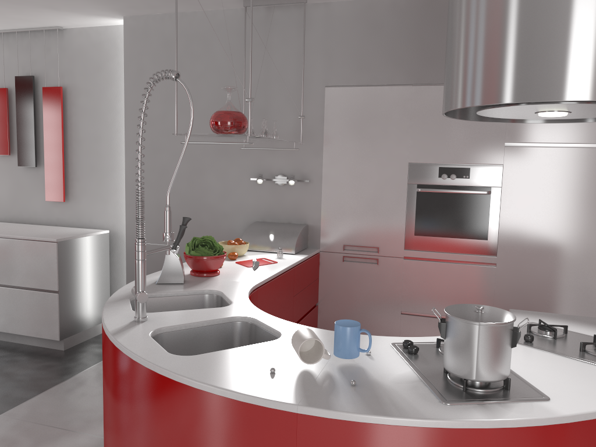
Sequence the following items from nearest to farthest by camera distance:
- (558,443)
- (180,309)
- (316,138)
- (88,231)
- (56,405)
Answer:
(558,443) < (180,309) < (56,405) < (316,138) < (88,231)

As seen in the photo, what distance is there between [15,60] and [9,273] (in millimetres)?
1982

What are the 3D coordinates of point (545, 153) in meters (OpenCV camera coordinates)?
(1.55, -0.44, 3.24)

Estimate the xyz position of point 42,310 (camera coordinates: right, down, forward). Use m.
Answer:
(-1.96, 0.67, 3.97)

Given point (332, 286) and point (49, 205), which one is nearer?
point (332, 286)

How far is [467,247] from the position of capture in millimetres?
3433

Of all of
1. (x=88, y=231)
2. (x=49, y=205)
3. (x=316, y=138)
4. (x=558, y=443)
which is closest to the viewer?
(x=558, y=443)

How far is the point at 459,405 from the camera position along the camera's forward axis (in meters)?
1.32

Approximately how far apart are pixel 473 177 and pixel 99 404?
108 inches

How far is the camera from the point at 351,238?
3.66 metres

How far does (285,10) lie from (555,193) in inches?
86.4

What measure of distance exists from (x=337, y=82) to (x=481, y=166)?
3.69 feet

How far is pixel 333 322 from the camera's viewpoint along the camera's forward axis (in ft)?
12.4

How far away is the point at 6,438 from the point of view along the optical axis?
108 inches

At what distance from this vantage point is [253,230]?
365 cm

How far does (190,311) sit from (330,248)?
1.77 m

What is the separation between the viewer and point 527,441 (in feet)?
4.14

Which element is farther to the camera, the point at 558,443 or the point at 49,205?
the point at 49,205

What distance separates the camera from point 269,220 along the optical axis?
12.6ft

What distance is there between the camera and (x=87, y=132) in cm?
450

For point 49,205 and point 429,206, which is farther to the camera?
point 49,205

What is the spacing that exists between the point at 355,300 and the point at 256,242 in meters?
0.82

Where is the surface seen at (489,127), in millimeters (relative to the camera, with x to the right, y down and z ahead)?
(1230, -616, 3320)
